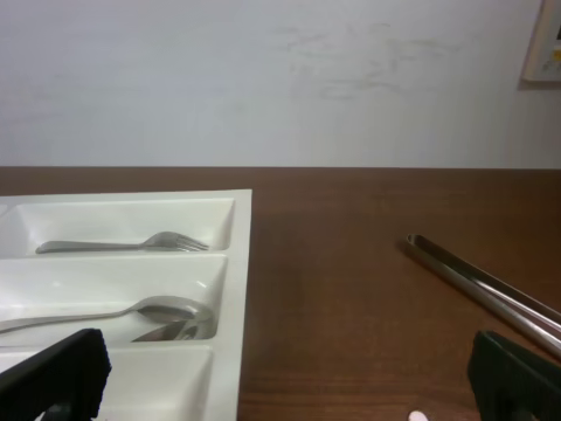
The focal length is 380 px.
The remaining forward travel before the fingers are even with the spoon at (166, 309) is 8 inches.
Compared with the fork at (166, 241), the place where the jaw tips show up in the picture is lower.
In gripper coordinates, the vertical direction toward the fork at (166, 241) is down.
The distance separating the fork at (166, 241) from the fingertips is 14 inches.
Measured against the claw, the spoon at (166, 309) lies left.
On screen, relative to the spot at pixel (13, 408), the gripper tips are higher.
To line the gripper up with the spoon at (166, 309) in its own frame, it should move 4 inches to the left and 6 inches down.
